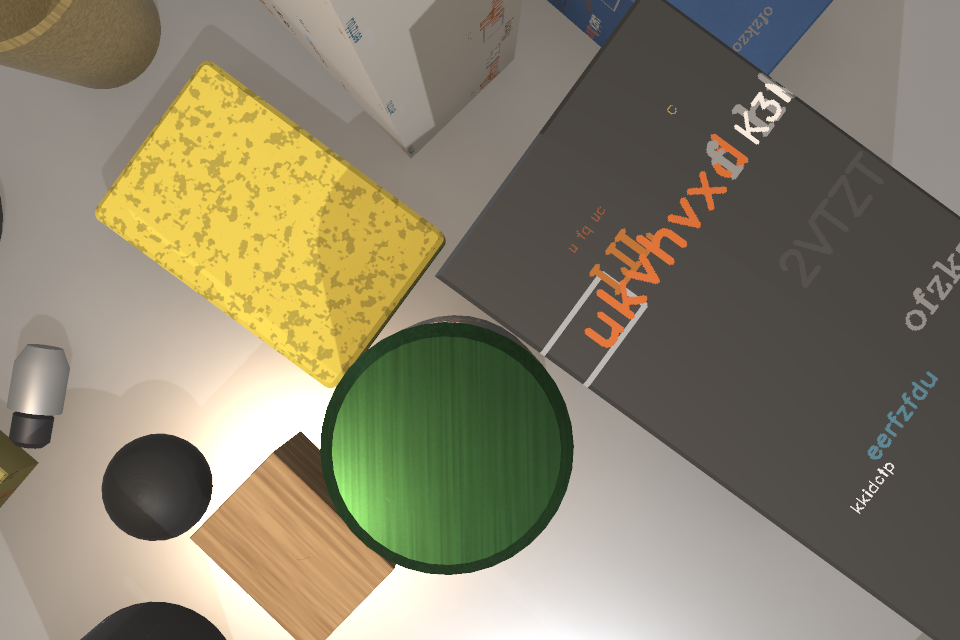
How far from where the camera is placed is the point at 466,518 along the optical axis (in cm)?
29.8

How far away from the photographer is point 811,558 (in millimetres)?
409

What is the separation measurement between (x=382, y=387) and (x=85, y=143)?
18.9 cm

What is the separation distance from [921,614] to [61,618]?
1.111 ft

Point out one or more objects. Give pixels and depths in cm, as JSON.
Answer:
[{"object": "can", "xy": [447, 446], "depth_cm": 29.7}, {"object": "sponge", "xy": [270, 225], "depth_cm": 38.1}]

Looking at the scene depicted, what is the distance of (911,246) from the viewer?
7.22 inches

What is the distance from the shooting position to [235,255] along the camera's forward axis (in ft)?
1.252

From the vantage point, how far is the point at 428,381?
0.297 m

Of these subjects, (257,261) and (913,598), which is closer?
(913,598)

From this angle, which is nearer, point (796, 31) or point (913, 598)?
point (913, 598)

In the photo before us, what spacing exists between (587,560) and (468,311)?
0.109 meters

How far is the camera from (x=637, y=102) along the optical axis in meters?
0.183

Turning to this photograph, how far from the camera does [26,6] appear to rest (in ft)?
1.265

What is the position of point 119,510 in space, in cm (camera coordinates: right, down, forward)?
(-12.9, 6.8, 37.1)

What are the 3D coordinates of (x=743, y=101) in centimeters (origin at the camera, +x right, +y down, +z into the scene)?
(4.7, -3.9, 18.3)

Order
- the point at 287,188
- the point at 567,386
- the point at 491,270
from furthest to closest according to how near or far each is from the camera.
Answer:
the point at 567,386
the point at 287,188
the point at 491,270

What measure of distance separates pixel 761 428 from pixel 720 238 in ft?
0.114

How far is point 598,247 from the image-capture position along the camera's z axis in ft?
0.602
